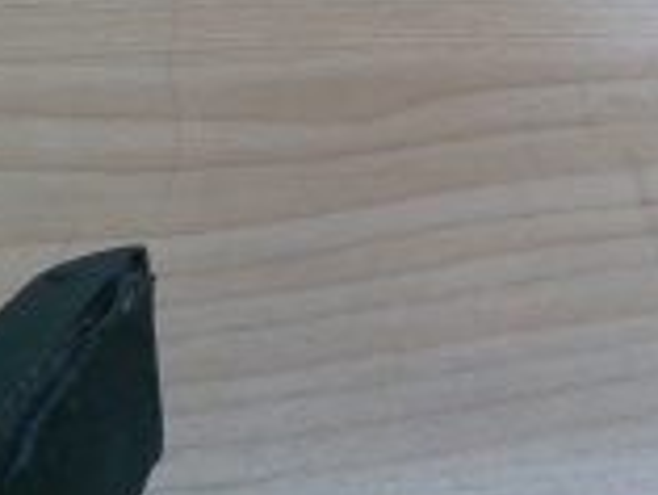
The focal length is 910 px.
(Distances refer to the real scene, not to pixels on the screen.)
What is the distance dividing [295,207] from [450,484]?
0.058 metres

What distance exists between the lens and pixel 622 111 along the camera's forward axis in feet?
0.610

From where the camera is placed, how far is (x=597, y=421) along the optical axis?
0.150 m

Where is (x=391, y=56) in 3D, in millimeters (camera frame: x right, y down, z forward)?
(13, -40, 190)

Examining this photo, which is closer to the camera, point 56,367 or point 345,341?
point 56,367

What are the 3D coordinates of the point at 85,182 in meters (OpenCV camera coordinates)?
(-0.044, -0.012, 0.169)

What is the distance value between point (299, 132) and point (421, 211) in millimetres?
29

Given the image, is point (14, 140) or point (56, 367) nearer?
point (56, 367)

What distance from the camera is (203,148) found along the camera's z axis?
0.175 metres

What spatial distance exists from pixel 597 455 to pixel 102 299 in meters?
0.093

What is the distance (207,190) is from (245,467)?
2.08 inches

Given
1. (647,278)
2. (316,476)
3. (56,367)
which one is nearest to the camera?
(56,367)

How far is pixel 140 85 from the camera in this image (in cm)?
18.2

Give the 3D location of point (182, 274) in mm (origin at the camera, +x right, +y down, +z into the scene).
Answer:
(-25, 5, 161)

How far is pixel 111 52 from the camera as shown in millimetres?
186

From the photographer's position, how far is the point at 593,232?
170mm

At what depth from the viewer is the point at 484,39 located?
19.4 centimetres

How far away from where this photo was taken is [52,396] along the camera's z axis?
0.077 meters

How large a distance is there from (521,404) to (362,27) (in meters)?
0.088

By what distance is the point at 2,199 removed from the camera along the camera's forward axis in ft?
0.546

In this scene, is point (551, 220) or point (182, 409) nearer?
point (182, 409)

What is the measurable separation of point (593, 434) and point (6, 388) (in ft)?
0.344

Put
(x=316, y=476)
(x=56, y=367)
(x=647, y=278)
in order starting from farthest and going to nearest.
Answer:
(x=647, y=278) → (x=316, y=476) → (x=56, y=367)
